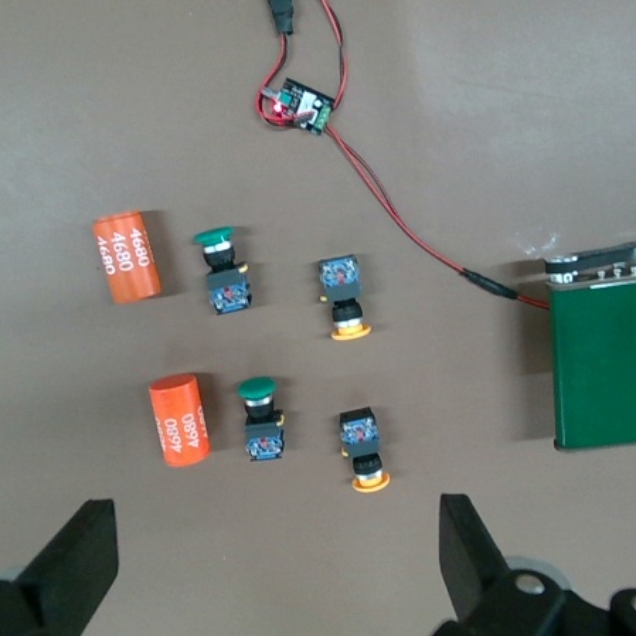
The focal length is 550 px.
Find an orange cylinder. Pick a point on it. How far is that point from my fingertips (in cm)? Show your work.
Where the fingertips would meet: at (281, 509), depth ≈ 16.4 cm
Orange cylinder: at (121, 235), depth ≈ 49.6 cm
Ahead = object depth - fingertip depth = 49.6 - 16.4 = 33.2 cm
Right of the fingertips ≈ -16.6 cm
Down from the fingertips ≈ -12.2 cm
Distance = √(ahead² + right² + down²) = √(33.2² + (-16.6)² + (-12.2)²) = 39.1 cm
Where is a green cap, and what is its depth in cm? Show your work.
Location: (252, 388)
Opposite edges: (238, 388), (275, 388)
Size in the image = 275 - 238 = 37 px
Real size ≈ 3.7 cm
Depth = focal length · real size / size in the image = 550 · 3.7 / 37 = 55.0 cm
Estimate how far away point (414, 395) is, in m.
0.56
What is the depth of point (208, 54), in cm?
49.8
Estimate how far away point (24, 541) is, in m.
0.60
